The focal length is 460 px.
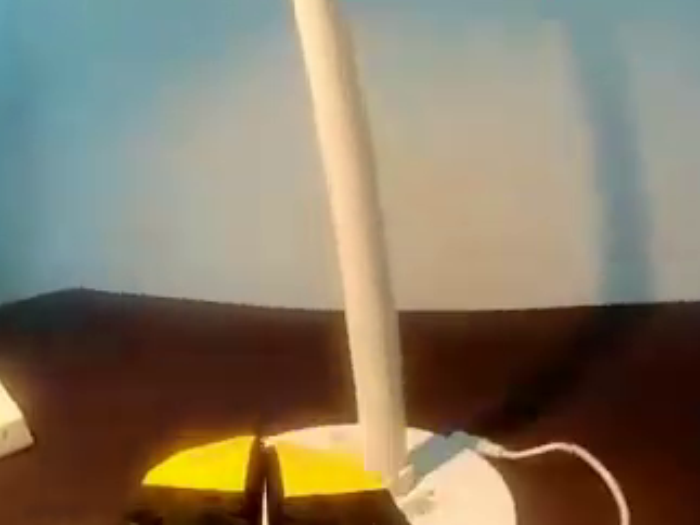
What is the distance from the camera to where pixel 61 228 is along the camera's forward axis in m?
0.781

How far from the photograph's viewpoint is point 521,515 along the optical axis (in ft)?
0.533

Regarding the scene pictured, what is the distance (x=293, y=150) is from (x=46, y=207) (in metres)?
0.636

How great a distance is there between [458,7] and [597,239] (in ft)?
0.810

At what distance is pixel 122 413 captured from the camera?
284 mm

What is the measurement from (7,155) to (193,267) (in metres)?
0.696

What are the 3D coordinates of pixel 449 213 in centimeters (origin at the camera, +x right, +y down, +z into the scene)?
(9.7, -4.6, 43.8)

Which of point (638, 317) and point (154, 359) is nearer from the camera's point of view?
point (638, 317)

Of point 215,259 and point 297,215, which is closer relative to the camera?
point 297,215

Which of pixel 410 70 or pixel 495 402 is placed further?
pixel 410 70

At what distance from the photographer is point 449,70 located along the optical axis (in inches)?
15.81

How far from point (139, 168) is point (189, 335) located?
1.020 ft

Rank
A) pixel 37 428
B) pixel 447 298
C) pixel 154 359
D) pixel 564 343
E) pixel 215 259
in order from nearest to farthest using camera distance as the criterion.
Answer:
pixel 37 428
pixel 564 343
pixel 154 359
pixel 447 298
pixel 215 259

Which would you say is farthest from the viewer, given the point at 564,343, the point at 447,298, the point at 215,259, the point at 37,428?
the point at 215,259

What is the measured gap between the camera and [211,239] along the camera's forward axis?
1.926 ft

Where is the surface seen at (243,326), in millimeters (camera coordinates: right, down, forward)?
(-111, 69, 476)

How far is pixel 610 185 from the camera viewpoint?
14.25 inches

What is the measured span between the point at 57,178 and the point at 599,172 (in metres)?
0.882

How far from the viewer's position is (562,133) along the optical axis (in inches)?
14.62

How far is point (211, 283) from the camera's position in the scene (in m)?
0.604

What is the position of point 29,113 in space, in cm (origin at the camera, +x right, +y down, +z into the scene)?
(-67.5, -31.8, 77.2)

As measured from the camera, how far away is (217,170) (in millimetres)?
555

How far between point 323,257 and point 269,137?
150 millimetres
